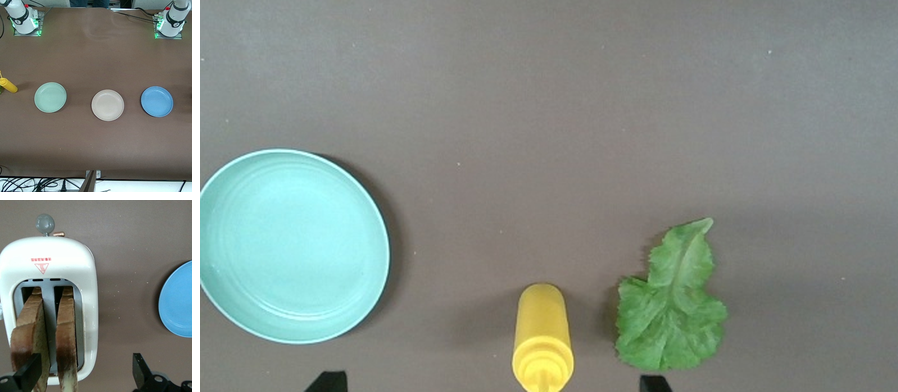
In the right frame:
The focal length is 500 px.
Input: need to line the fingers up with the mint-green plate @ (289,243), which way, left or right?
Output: left
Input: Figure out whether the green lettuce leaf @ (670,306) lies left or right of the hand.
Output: right
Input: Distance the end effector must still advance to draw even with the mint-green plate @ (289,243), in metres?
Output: around 0.343 metres
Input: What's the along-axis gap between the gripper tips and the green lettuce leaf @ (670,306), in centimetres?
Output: around 33.1 centimetres
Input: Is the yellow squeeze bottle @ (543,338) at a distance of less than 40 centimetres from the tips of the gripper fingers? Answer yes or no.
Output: yes
